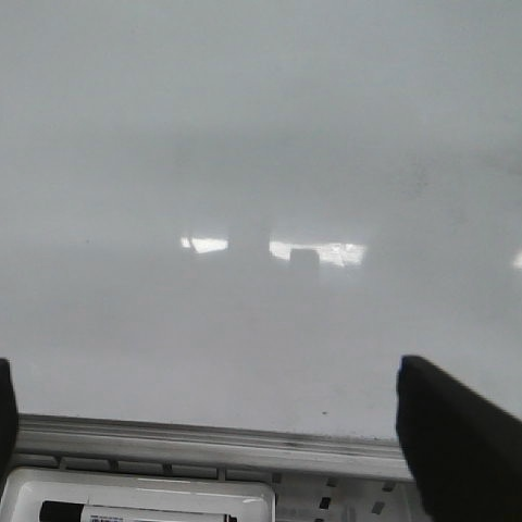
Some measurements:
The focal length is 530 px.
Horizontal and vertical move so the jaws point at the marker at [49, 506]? Left: 4.7 inches, down: 9.7 inches
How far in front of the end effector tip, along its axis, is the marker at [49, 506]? About 8.2 inches
